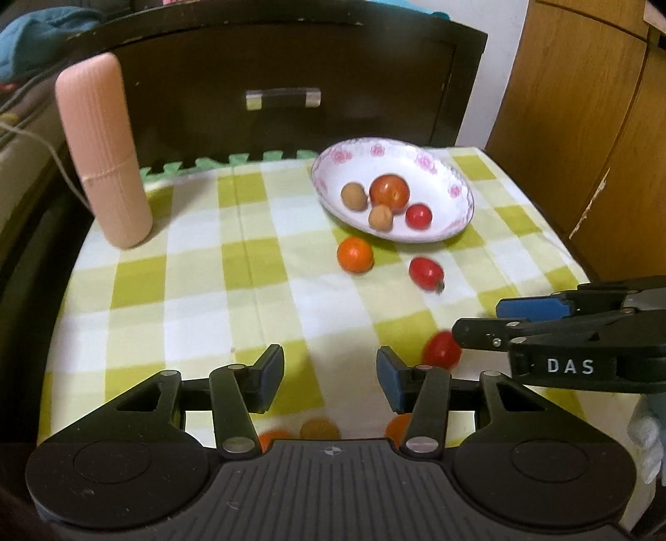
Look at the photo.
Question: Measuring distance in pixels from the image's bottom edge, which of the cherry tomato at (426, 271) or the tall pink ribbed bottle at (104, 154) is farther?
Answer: the tall pink ribbed bottle

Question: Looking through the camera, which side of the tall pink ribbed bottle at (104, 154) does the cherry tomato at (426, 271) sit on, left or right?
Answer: right

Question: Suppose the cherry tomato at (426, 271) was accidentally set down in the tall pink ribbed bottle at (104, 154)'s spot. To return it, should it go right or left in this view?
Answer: right

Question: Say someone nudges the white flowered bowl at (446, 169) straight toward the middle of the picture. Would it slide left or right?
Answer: left

